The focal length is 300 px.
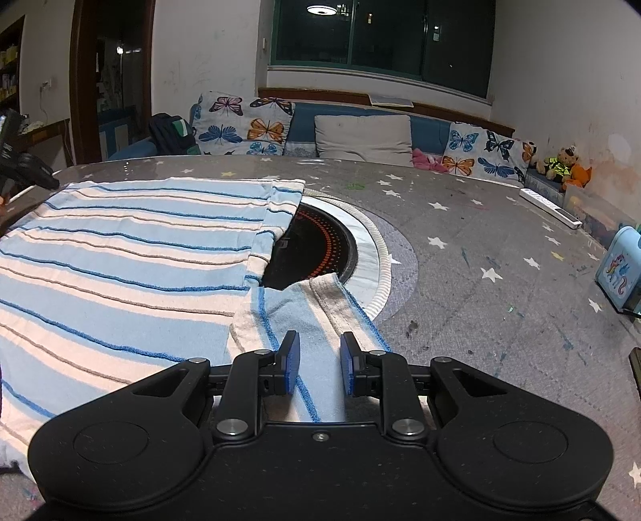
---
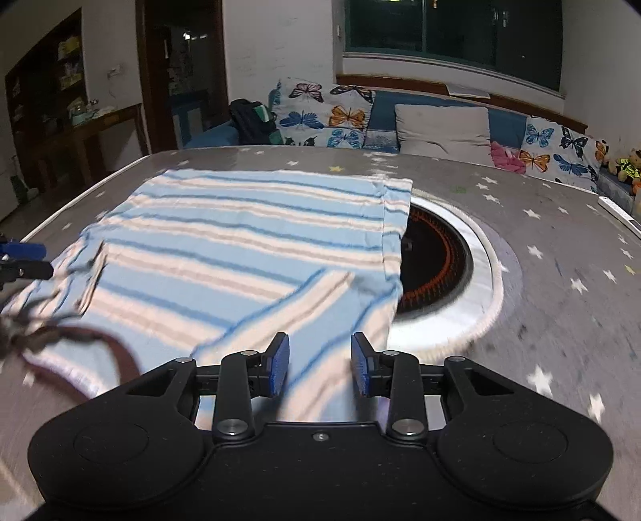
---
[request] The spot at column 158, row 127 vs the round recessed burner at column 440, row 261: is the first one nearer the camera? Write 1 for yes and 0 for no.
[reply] 0
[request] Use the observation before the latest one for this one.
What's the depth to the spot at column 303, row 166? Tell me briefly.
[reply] 51.0 centimetres from the camera.
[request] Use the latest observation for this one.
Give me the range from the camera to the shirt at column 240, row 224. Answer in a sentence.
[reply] Its depth is about 32.8 centimetres.
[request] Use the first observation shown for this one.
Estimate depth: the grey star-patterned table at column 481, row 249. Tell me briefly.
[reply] 30.6 centimetres from the camera.
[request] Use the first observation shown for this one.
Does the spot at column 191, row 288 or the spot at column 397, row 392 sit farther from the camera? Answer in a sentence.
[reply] That's the spot at column 191, row 288.
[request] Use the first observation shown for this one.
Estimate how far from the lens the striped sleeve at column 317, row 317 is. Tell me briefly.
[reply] 16.8 centimetres.
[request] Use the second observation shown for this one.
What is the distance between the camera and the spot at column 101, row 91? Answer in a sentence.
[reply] The depth is 195.2 centimetres.
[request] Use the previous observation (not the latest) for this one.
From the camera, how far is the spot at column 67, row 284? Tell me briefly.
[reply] 18.8 centimetres from the camera.
